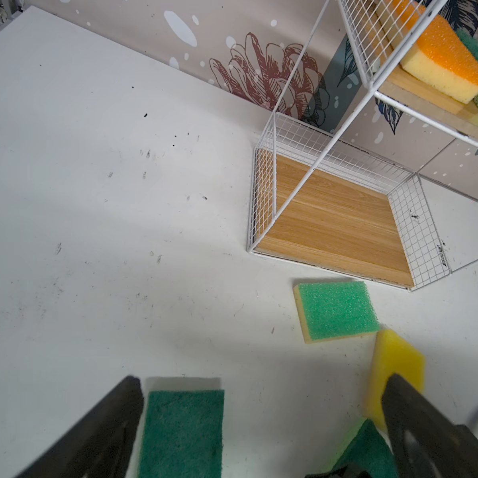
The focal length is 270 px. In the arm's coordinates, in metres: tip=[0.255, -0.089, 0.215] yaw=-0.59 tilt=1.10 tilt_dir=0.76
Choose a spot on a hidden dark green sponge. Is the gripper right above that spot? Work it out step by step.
Hidden dark green sponge: pixel (181, 447)
Going straight down, the gripper lands at: (173, 412)
Gap right in the image ≈ 0.011 m
Gap up in the image ≈ -0.023 m
Image right, in the arm's axes = (cos(yaw), sin(yaw)) = (cos(-0.59), sin(-0.59)) = (0.831, -0.556)
Image up, in the arm's axes = (-sin(yaw), cos(yaw)) = (0.556, 0.831)
Move = gap right × image right + gap up × image up = 0.011 × (0.831, -0.556) + (-0.023) × (0.556, 0.831) = (-0.004, -0.025) m
New position = tip + move = (0.255, -0.089) + (-0.004, -0.025) = (0.251, -0.114) m
Length of the move = √((-0.004)² + (-0.025)²) = 0.025 m
Lined up (within 0.02 m)? 0.025 ≥ 0.02, so no
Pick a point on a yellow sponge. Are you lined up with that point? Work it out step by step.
Yellow sponge: pixel (396, 357)
Going straight down, the gripper lands at: (173, 412)
Gap right in the image ≈ 0.283 m
Gap up in the image ≈ 0.061 m
Image right, in the arm's axes = (cos(yaw), sin(yaw)) = (cos(-0.59), sin(-0.59)) = (0.831, -0.556)
Image up, in the arm's axes = (-sin(yaw), cos(yaw)) = (0.556, 0.831)
Move = gap right × image right + gap up × image up = 0.283 × (0.831, -0.556) + 0.061 × (0.556, 0.831) = (0.269, -0.107) m
New position = tip + move = (0.255, -0.089) + (0.269, -0.107) = (0.524, -0.196) m
Length of the move = √(0.269² + (-0.107)²) = 0.289 m
Lined up (within 0.02 m)? 0.289 ≥ 0.02, so no
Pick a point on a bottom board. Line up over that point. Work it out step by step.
Bottom board: pixel (335, 230)
Going straight down, the gripper lands at: (173, 412)
Gap right in the image ≈ 0.220 m
Gap up in the image ≈ 0.241 m
Image right, in the arm's axes = (cos(yaw), sin(yaw)) = (cos(-0.59), sin(-0.59)) = (0.831, -0.556)
Image up, in the arm's axes = (-sin(yaw), cos(yaw)) = (0.556, 0.831)
Move = gap right × image right + gap up × image up = 0.220 × (0.831, -0.556) + 0.241 × (0.556, 0.831) = (0.317, 0.078) m
New position = tip + move = (0.255, -0.089) + (0.317, 0.078) = (0.572, -0.011) m
Length of the move = √(0.317² + 0.078²) = 0.326 m
Lined up before the move (within 0.02 m)? 0.326 ≥ 0.02, so no
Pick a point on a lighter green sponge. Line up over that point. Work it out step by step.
Lighter green sponge: pixel (335, 309)
Going straight down, the gripper lands at: (173, 412)
Gap right in the image ≈ 0.193 m
Gap up in the image ≈ 0.111 m
Image right, in the arm's axes = (cos(yaw), sin(yaw)) = (cos(-0.59), sin(-0.59)) = (0.831, -0.556)
Image up, in the arm's axes = (-sin(yaw), cos(yaw)) = (0.556, 0.831)
Move = gap right × image right + gap up × image up = 0.193 × (0.831, -0.556) + 0.111 × (0.556, 0.831) = (0.222, -0.015) m
New position = tip + move = (0.255, -0.089) + (0.222, -0.015) = (0.477, -0.104) m
Length of the move = √(0.222² + (-0.015)²) = 0.223 m
Lined up before the move (within 0.02 m)? 0.223 ≥ 0.02, so no
